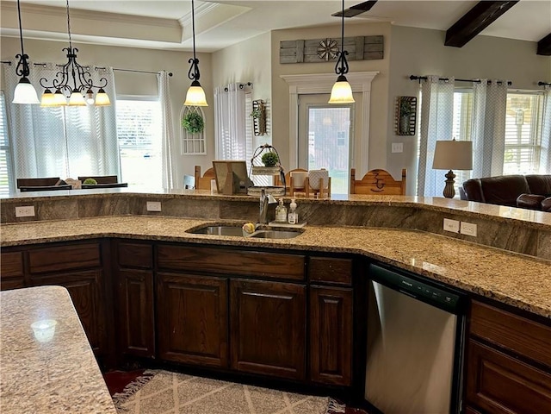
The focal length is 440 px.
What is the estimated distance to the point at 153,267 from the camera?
2697 millimetres

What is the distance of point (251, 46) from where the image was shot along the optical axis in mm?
5973

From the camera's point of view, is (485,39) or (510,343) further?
(485,39)

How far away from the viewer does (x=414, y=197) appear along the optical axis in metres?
2.99

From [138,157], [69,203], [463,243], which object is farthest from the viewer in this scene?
[138,157]

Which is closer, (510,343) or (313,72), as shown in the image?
(510,343)

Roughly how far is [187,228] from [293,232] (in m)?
0.69

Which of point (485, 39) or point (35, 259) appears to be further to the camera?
point (485, 39)

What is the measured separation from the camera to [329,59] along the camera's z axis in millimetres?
5418

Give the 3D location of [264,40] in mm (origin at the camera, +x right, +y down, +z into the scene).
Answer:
(-138, -2136, 5688)

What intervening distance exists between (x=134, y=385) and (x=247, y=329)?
78 cm

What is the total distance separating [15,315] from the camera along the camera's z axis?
1.28 meters

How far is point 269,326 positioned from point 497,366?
4.03 feet

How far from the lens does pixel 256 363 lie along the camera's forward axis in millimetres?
2590

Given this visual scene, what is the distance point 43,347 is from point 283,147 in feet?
15.8

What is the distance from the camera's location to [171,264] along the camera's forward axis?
8.72 feet

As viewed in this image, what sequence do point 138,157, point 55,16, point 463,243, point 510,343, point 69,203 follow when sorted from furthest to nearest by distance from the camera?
1. point 138,157
2. point 55,16
3. point 69,203
4. point 463,243
5. point 510,343

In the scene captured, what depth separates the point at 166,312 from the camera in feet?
8.91

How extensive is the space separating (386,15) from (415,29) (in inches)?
22.4

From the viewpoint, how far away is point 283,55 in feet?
18.2

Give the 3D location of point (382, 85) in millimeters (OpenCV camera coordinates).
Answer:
(1299, -1466, 5375)

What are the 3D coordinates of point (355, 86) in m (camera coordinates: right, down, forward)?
(0.97, -1.46, 5.40)

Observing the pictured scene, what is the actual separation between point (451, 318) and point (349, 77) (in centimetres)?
410
